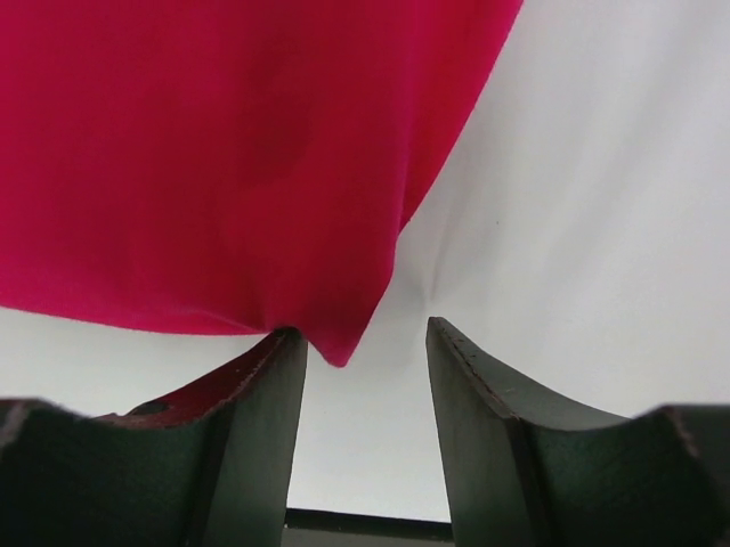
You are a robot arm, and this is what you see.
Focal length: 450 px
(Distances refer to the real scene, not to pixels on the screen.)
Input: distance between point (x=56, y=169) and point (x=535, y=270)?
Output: 15.2 cm or so.
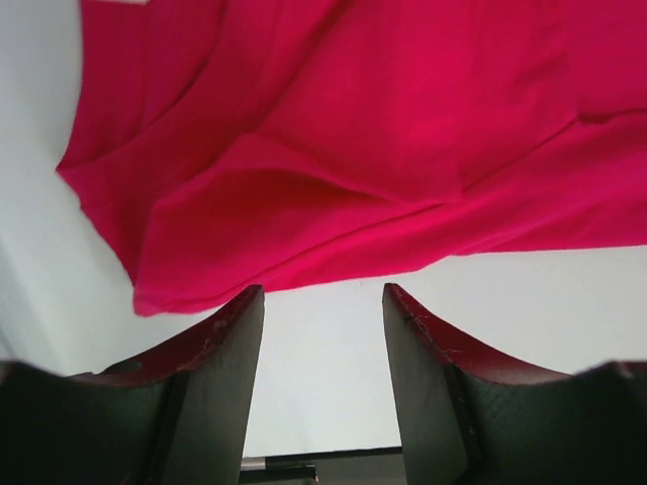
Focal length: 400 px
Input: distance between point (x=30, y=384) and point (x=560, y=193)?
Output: 22.8 cm or so.
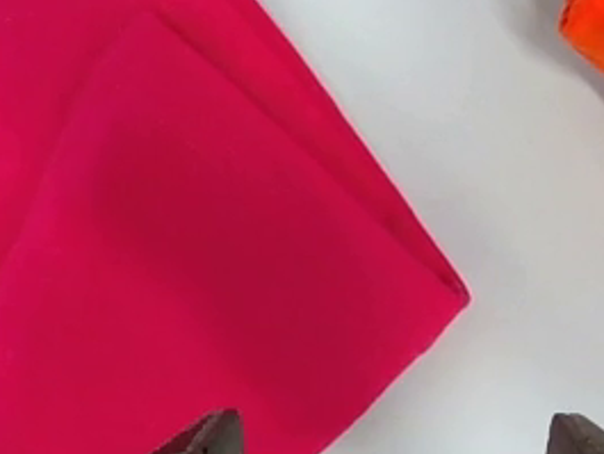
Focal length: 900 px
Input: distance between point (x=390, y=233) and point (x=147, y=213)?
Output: 6.9 cm or so.
